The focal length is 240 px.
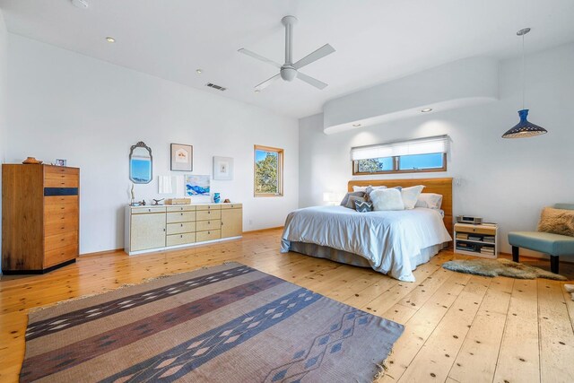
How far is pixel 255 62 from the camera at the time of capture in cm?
378

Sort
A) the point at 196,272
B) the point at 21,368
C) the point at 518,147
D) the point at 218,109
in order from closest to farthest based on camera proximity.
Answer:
the point at 21,368 < the point at 196,272 < the point at 518,147 < the point at 218,109

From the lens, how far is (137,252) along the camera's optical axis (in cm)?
386

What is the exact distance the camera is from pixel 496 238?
360 cm

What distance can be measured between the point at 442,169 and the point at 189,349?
4.83 metres

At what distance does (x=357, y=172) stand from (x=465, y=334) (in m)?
4.22

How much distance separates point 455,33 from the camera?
10.1ft

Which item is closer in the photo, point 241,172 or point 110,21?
point 110,21

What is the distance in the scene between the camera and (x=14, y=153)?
3209mm

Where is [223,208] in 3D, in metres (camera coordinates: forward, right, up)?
(4.93, -1.31, -0.35)

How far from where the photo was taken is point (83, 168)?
3.70 metres

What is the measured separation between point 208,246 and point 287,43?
3557 millimetres

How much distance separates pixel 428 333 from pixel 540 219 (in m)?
3.16

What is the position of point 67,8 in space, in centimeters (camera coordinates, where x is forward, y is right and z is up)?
(268, -247, 206)

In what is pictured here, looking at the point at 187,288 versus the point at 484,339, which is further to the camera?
the point at 187,288

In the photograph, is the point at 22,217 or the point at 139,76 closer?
the point at 22,217

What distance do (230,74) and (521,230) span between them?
5403 millimetres

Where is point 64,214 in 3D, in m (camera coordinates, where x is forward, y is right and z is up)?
(3.25, -3.04, -0.32)

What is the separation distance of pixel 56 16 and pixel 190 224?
129 inches

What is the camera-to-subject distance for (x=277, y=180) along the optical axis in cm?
670

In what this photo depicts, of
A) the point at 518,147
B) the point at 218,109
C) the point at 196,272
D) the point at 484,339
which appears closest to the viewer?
the point at 484,339

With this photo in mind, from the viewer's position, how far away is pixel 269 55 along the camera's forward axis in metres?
3.58

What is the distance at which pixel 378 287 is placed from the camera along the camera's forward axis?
8.54 feet
